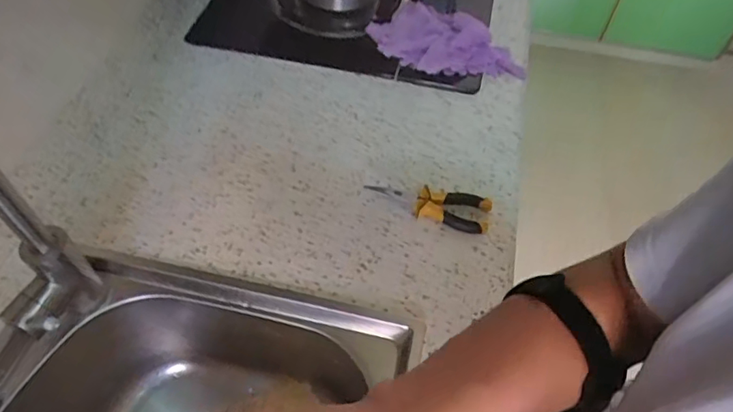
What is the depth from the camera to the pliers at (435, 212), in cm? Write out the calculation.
Edge pixels: (375, 186), (485, 213)
True size across the view ~ 14.2 cm
Size in the image = sqrt((485 - 375)**2 + (213 - 186)**2) = 113 px
Focal length ~ 540 px
Depth = focal length * true size / size in the image = 540 * 14.2 / 113 = 67.9 cm
